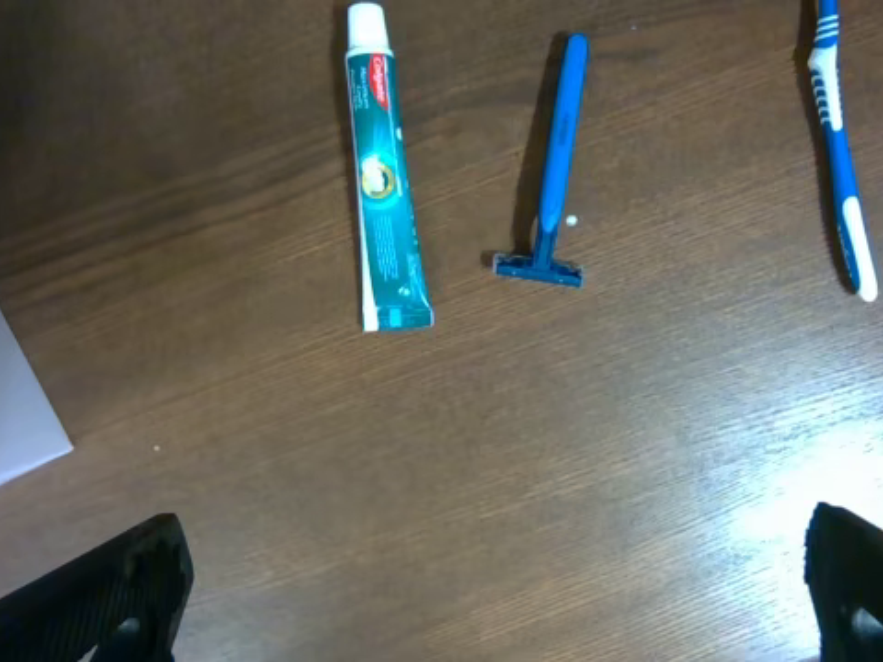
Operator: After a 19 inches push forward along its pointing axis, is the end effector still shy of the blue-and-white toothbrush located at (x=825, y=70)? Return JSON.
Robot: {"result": false}
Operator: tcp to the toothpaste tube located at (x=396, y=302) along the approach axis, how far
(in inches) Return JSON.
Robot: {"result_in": 7.5}
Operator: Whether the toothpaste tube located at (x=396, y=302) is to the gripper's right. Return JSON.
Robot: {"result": false}
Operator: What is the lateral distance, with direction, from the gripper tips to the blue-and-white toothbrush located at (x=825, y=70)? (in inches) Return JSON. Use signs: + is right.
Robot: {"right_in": 6.2}
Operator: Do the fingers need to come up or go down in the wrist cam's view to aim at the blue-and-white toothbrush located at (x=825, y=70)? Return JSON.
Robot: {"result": "up"}
